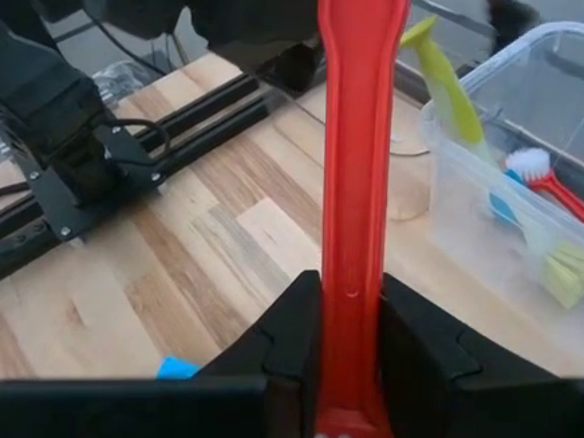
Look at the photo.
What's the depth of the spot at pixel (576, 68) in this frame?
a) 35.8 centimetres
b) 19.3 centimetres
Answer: a
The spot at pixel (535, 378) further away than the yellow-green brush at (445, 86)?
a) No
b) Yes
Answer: a
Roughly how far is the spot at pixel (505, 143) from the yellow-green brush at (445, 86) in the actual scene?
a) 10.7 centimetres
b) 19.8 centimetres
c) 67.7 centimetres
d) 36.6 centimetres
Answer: b
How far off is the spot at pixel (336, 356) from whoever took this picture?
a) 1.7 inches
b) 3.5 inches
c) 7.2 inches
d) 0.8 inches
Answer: b
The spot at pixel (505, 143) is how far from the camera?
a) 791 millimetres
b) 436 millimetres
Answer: b
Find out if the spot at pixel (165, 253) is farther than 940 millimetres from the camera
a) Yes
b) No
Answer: b
